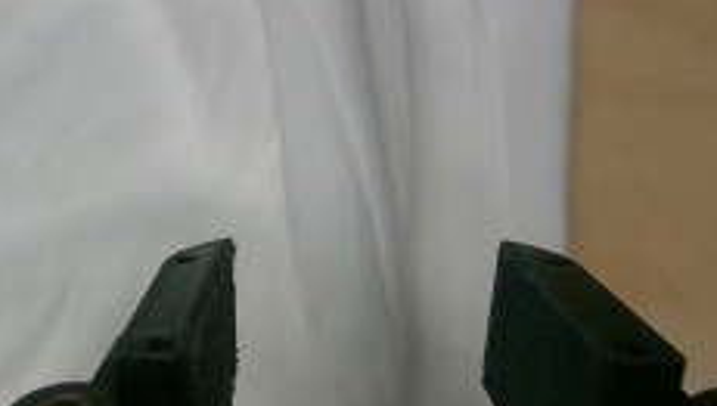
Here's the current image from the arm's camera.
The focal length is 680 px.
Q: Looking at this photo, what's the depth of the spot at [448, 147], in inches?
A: Around 8.3 in
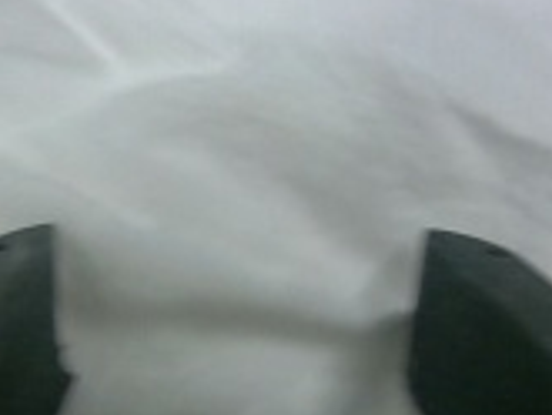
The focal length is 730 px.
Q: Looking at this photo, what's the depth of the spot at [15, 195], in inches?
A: Around 5.2 in
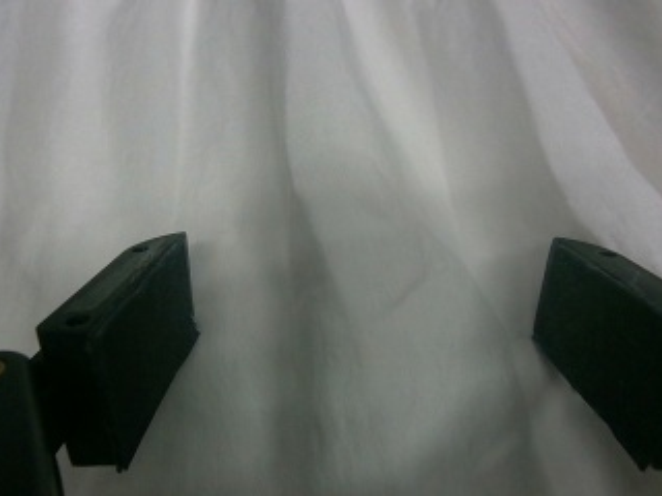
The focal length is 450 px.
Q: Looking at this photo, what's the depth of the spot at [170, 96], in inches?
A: Around 5.5 in
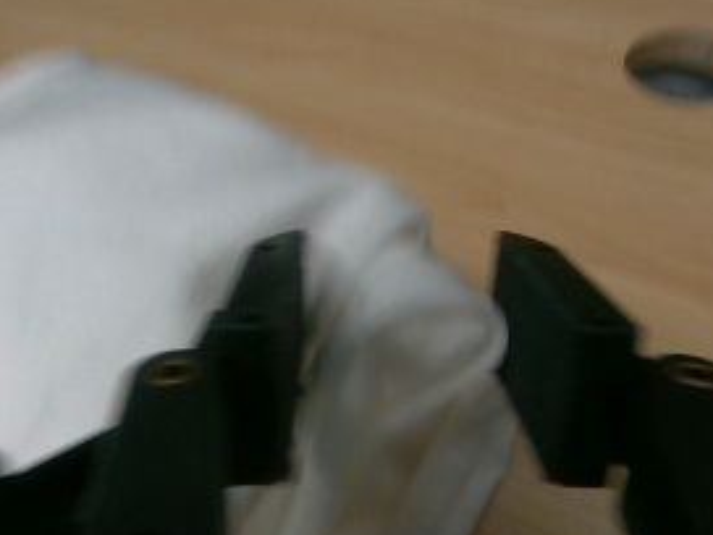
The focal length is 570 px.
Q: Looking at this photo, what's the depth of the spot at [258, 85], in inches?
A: Around 10.9 in
